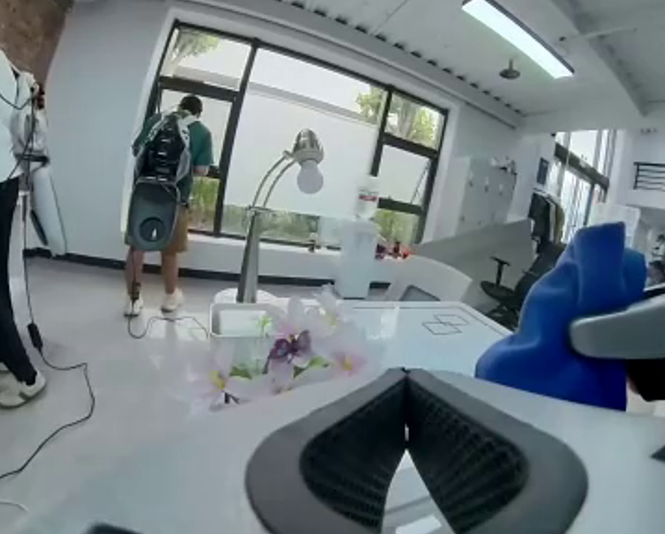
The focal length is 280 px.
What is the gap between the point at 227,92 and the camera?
8.804 feet

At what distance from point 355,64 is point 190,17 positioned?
186.5 cm

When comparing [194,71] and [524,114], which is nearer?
[194,71]

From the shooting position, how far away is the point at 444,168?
3346 mm

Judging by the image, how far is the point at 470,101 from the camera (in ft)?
9.683

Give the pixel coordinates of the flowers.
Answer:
(273, 352)

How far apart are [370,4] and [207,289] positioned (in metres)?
3.070

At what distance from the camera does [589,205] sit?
447.2 centimetres

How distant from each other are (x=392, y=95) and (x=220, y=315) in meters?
3.533

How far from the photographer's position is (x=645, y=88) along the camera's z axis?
133.5 cm

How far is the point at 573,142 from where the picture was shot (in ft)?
13.173

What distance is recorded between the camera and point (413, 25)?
2.057 meters

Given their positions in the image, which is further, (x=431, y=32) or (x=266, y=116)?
(x=266, y=116)

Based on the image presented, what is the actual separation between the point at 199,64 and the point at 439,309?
10.982 feet

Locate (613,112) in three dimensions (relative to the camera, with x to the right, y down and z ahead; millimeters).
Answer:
(3155, -1750, 1881)

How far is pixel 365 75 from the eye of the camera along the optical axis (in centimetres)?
292.3

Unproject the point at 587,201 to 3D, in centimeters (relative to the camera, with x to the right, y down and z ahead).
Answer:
(555.2, -133.6, 443.0)

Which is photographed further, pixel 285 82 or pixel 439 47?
pixel 285 82
